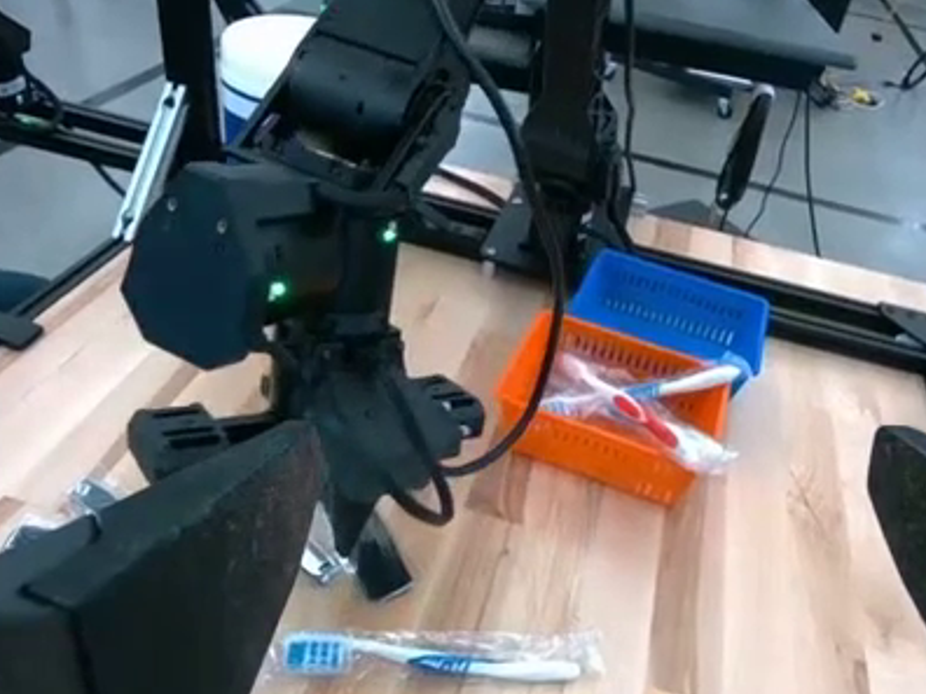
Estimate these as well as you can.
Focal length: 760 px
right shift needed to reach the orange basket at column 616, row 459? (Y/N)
Y
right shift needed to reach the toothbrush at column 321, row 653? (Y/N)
N
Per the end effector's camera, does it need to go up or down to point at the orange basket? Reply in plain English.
Down.
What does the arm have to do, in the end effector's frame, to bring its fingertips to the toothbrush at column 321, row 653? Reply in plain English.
Move the gripper 0.119 m to the left, 0.249 m down and 0.219 m forward.
